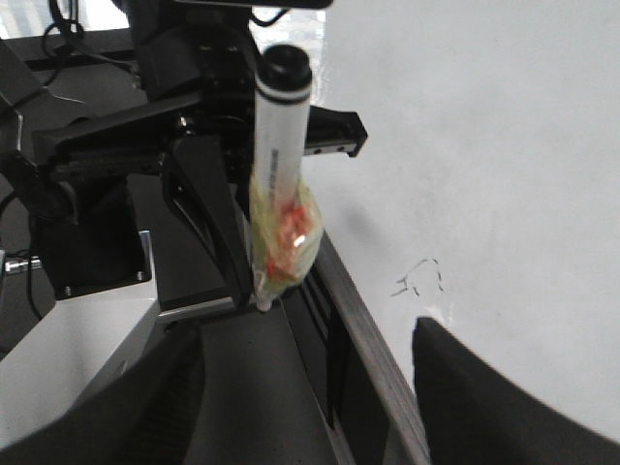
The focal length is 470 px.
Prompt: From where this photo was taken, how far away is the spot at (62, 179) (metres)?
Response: Approx. 0.214 metres

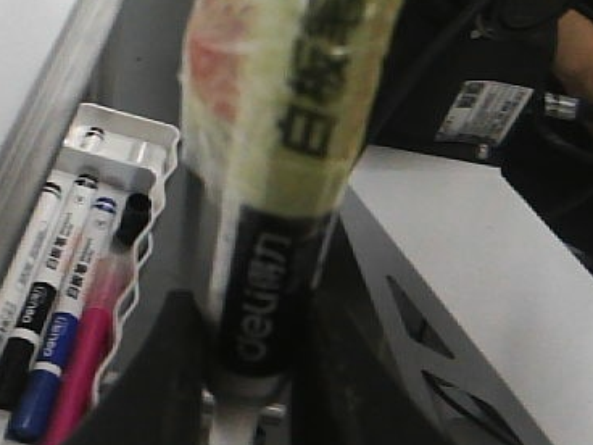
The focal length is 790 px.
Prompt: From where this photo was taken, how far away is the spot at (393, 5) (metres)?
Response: Approx. 0.084 metres

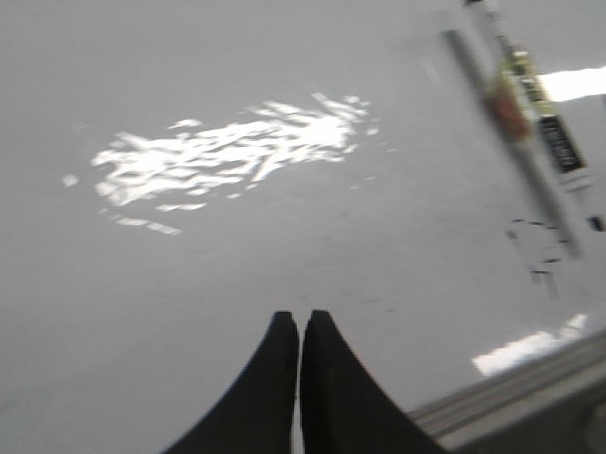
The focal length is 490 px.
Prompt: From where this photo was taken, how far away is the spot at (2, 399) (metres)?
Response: Approx. 0.163 metres

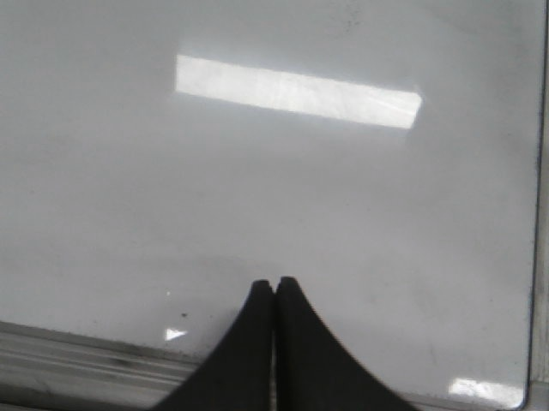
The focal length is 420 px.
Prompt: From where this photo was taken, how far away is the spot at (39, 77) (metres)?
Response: Approx. 0.184 metres

